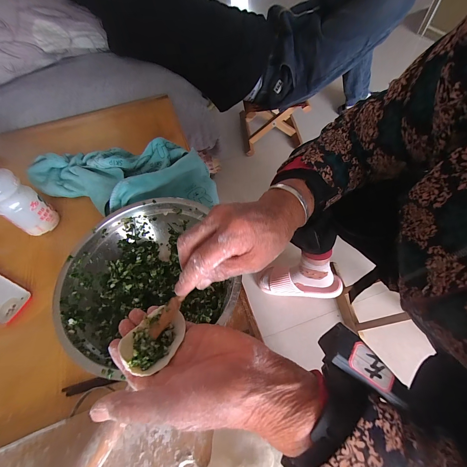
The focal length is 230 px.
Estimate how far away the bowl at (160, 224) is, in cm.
34.1
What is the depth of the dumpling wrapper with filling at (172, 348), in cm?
22.2
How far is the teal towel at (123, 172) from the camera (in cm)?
44.3
